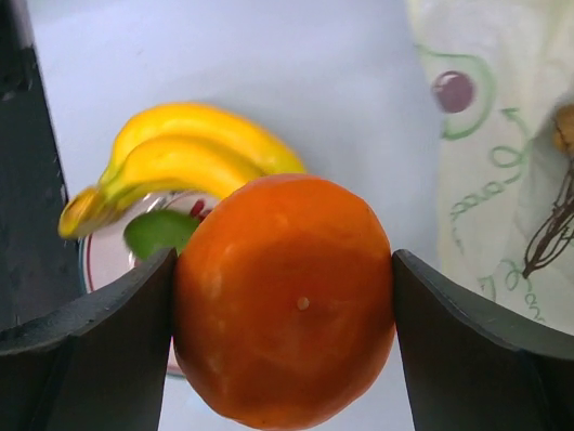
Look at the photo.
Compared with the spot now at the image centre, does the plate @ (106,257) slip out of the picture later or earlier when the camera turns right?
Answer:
earlier
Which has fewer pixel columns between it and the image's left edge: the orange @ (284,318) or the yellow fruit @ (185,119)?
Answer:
the yellow fruit
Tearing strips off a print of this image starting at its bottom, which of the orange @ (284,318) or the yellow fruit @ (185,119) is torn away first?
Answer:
the orange
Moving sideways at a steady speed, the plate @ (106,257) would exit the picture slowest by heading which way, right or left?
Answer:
right
